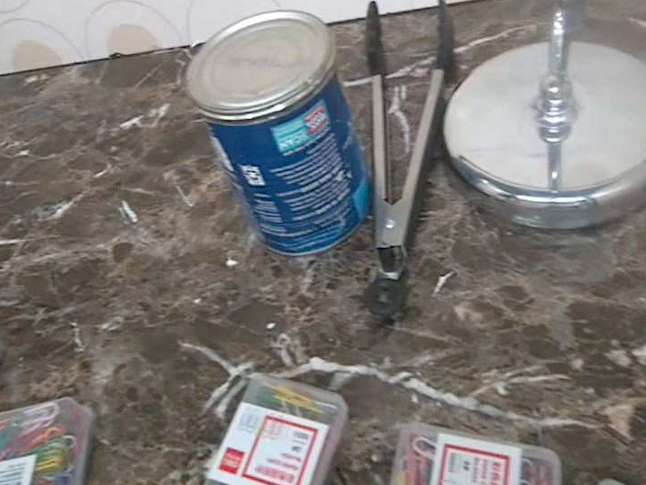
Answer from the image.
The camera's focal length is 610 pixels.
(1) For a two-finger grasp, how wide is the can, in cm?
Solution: 7.5 centimeters.
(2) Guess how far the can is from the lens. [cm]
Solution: 31.7 centimeters.
